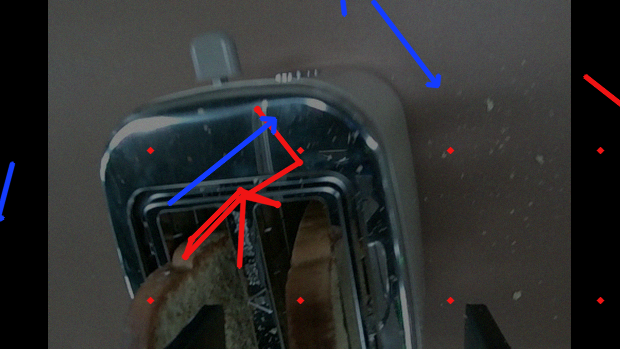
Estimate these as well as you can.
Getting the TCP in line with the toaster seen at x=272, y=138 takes 35mm to the left and 69mm up.
